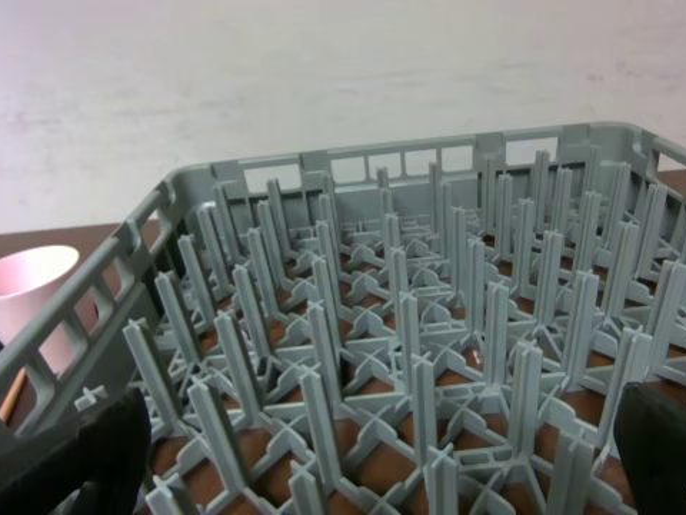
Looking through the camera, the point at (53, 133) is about 0.593 m away.
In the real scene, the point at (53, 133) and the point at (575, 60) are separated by 0.635 m, point to point.
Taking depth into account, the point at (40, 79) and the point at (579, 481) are 0.657 m apart.
